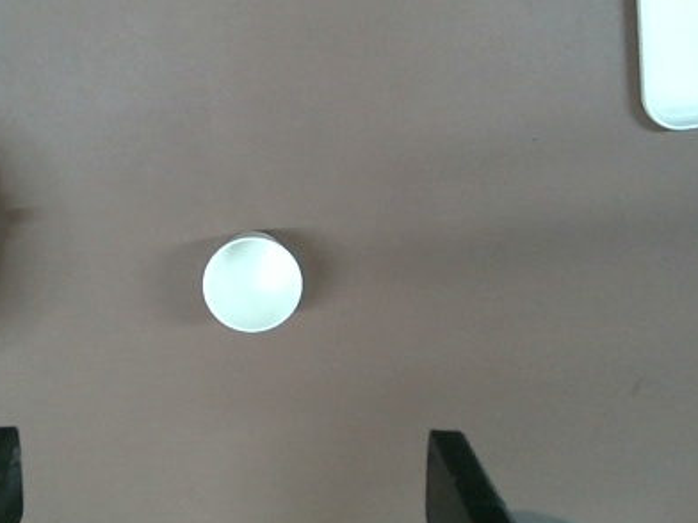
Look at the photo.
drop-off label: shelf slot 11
Compare the depth of pixel x=615, y=522 and pixel x=196, y=18; which is closer to the camera? Use a full sentence.
=> Between pixel x=615, y=522 and pixel x=196, y=18, the one more in the foreground is pixel x=196, y=18.
Need the farther of pixel x=556, y=442 and pixel x=243, y=281 from the camera. Use a full sentence.
=> Of pixel x=556, y=442 and pixel x=243, y=281, the one farther from the camera is pixel x=556, y=442.
The upright cup at pixel x=251, y=285 and pixel x=533, y=141: which is further from the camera? Use a full sentence.
=> Out of the upright cup at pixel x=251, y=285 and pixel x=533, y=141, the one further from the camera is pixel x=533, y=141.
Could you estimate how far pixel x=576, y=77 is from the camera? Tell me briefly.
=> The range from the camera to pixel x=576, y=77 is 622mm.
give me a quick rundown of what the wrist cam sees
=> A white, round, open-topped cup sits on a plain brownish-grey surface, left of centre. Part of a white object with rounded corners pokes in at the top right. Dark gripper fingers show along the bottom edge.
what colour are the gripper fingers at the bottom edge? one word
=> Black
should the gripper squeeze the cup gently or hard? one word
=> Gently
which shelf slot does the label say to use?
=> The label says shelf slot 11.
